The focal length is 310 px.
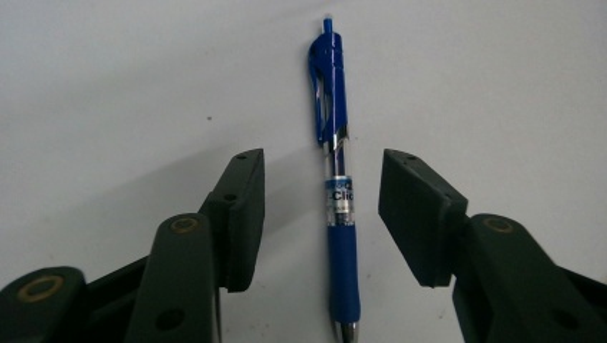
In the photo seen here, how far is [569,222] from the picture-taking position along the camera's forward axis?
0.173 metres

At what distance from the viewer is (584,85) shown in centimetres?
19.4

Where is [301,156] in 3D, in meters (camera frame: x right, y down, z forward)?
(-0.001, -0.007, 0.138)

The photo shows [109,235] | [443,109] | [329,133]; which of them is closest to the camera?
[109,235]

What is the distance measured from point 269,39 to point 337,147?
6.0 centimetres

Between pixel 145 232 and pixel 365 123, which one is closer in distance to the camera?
pixel 145 232

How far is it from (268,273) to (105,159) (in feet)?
0.255

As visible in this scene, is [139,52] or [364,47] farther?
[364,47]

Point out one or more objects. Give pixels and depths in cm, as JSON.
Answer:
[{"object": "blue click pen", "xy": [342, 250], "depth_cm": 12.9}]

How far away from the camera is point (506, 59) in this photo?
0.590ft

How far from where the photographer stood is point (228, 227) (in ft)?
0.242

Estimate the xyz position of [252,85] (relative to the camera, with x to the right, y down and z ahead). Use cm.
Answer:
(-2.3, -3.8, 13.8)

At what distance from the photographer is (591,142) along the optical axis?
0.187 m

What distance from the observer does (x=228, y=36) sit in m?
0.138

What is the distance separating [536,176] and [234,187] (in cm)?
17.4

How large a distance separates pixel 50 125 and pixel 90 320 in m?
0.089

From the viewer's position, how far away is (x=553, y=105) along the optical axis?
18.4 centimetres

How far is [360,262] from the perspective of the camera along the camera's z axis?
0.138 metres
